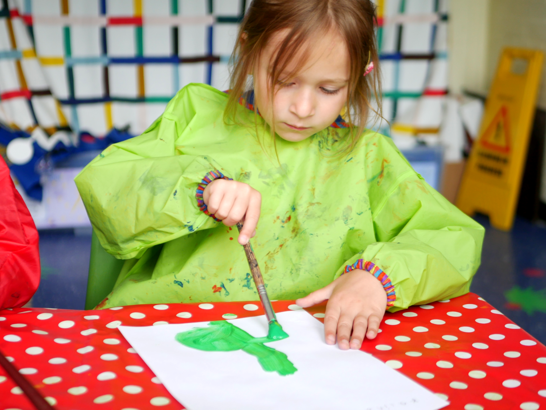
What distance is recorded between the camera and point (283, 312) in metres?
0.75

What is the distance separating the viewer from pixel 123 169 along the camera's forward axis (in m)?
0.88

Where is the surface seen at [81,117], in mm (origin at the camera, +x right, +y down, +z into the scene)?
(-799, -366, 2568)

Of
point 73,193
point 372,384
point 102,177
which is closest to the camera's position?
point 372,384

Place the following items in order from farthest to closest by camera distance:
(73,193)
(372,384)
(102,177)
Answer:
(73,193), (102,177), (372,384)

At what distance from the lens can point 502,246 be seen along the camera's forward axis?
2536mm

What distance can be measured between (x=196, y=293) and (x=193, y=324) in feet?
0.75

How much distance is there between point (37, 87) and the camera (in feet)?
8.21

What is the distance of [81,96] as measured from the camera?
2.55 meters

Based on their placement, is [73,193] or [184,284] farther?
[73,193]

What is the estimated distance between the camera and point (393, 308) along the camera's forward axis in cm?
76

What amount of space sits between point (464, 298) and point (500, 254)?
5.73ft

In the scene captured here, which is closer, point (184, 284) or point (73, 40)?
point (184, 284)

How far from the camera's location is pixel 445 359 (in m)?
0.64

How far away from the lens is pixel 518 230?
2742 mm

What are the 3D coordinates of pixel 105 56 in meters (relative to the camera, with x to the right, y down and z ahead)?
(-0.69, -0.61, 2.53)

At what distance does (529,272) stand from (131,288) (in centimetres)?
175

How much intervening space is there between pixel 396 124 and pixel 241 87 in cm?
192

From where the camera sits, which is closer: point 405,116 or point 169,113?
point 169,113

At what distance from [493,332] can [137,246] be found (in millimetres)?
467

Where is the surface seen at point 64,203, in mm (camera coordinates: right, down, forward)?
(-833, -6, 2466)

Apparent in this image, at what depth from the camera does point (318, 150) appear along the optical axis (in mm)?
1037

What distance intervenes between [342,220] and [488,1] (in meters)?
2.58
